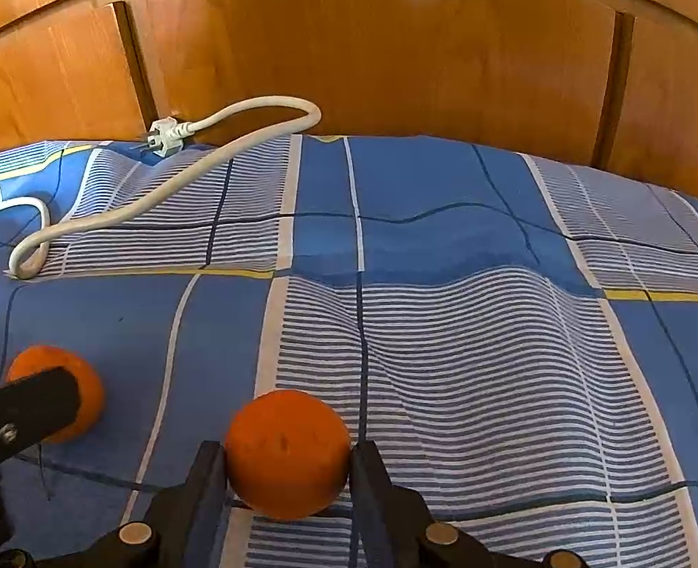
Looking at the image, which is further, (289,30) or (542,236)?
(289,30)

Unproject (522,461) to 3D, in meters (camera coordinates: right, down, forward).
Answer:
(0.062, 0.059, 0.130)

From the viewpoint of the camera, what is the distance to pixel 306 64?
29.1 centimetres

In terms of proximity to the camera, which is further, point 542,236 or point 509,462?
point 542,236

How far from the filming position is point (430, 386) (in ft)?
0.51

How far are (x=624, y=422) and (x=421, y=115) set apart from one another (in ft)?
0.85

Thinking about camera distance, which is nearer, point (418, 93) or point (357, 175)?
point (357, 175)

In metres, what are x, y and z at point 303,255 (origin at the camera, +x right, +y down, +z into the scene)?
(-0.022, -0.014, 0.210)

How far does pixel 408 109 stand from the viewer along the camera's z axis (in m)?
0.31

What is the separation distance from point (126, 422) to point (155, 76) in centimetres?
27.7

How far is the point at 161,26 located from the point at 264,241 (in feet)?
0.68

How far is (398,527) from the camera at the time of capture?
0.08m

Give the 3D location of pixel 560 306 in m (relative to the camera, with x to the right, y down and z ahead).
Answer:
(0.101, 0.008, 0.186)

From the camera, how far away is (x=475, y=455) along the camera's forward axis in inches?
5.27

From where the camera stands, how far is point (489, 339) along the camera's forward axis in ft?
0.56

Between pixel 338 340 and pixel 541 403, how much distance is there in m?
0.09

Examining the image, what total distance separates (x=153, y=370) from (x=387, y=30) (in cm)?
27.4

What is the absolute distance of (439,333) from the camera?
0.17m

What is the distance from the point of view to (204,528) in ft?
0.26

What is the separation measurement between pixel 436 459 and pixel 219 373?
0.285ft

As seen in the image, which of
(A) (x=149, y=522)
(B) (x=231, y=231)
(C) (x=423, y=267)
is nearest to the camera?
(A) (x=149, y=522)

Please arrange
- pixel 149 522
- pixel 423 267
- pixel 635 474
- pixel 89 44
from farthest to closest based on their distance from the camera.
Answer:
1. pixel 89 44
2. pixel 423 267
3. pixel 635 474
4. pixel 149 522

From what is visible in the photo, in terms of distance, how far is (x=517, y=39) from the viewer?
0.27 meters
